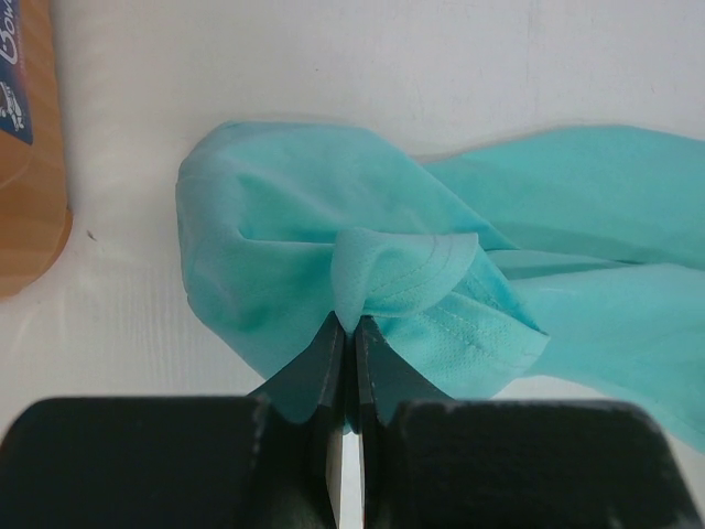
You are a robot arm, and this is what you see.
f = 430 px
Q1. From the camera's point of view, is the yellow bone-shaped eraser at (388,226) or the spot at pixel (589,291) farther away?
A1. This photo doesn't show any yellow bone-shaped eraser.

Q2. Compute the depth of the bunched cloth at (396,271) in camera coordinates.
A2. Maybe 13.7cm.

